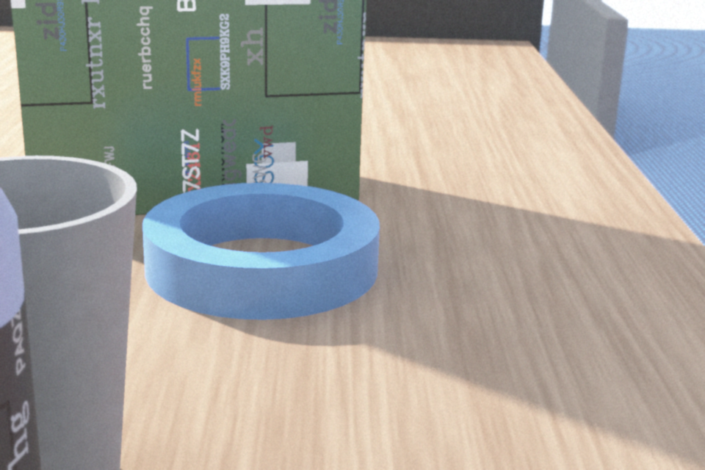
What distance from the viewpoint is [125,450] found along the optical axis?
1.149 ft

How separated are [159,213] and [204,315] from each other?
6.9cm

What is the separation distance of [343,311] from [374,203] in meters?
0.139

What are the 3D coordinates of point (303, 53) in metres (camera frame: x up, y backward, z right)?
(0.095, -0.546, -0.026)

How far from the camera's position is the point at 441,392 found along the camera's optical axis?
392 millimetres

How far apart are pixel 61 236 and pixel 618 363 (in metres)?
0.241

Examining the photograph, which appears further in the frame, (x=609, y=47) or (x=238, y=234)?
(x=609, y=47)

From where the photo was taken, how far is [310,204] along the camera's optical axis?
516 mm

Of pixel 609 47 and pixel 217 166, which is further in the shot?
pixel 609 47

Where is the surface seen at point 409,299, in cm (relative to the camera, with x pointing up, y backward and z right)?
(-2.9, -46.8, 2.5)

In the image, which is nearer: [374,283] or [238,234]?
[374,283]

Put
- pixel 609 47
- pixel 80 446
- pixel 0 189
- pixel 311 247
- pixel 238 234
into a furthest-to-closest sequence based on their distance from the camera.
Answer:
pixel 609 47, pixel 238 234, pixel 311 247, pixel 80 446, pixel 0 189

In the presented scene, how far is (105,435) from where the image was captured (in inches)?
12.13

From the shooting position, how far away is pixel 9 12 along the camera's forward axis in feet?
3.333

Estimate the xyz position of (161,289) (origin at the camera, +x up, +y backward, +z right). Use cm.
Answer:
(-2.4, -46.0, -8.4)

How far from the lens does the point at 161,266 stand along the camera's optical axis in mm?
456

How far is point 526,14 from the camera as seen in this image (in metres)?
1.024

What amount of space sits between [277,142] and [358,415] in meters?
0.221

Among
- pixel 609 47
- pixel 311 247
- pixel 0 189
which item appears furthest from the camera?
pixel 609 47

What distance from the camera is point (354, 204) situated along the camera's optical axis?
51.0 cm

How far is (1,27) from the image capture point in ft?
3.333

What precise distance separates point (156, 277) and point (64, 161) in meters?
0.148

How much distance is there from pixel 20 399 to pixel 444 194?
404mm
